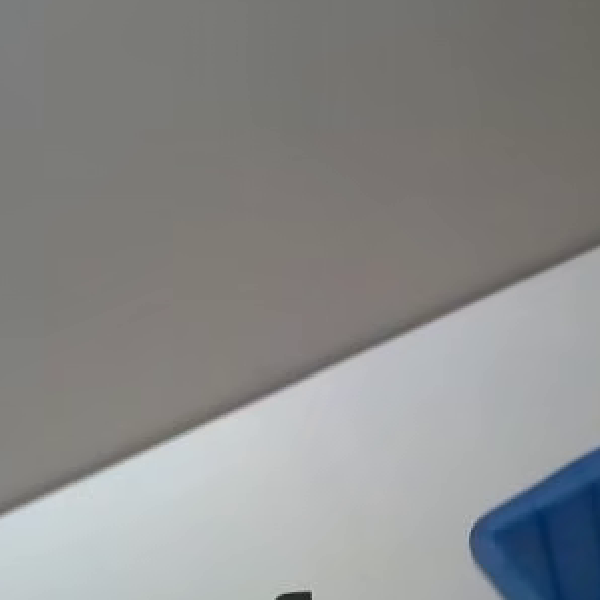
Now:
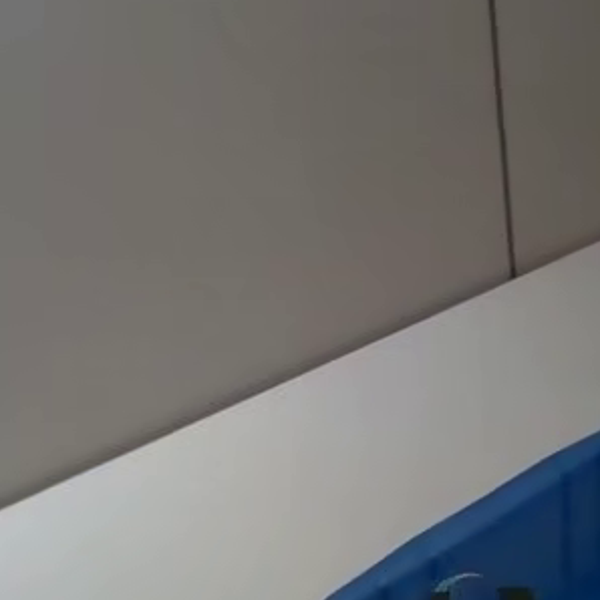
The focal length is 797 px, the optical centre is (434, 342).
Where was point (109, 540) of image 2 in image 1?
[288, 459]
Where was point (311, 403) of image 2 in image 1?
[480, 332]
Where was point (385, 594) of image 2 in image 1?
[543, 515]
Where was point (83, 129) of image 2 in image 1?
[253, 64]
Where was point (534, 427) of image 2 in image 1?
out of view
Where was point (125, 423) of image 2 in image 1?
[303, 351]
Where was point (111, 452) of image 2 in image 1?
[291, 378]
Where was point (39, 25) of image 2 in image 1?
out of view
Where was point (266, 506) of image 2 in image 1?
[434, 431]
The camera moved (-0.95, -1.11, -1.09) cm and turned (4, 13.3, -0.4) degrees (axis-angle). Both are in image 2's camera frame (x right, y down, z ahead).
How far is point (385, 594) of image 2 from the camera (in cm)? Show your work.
Match in image 1: (543, 515)
Lens distortion: small
Without the rotation = (543, 515) rotated by (-4, -13.3, 0.4) degrees = (356, 574)
Disparity in x = 356 - 385 = -29 px
Pixels from centre = 356 - 434 = -78 px
Depth = (focal length * move right - pixels from centre * move ahead) / disparity = (797 * (-0.95) - (-78) * (-1.09)) / (-29) = (-757.15 - 85.02) / (-29) = -842.17 / (-29) = 29.0 cm
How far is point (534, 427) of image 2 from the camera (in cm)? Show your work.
Match in image 1: out of view, so can't triangulate
Estimated depth: about 48.9 cm
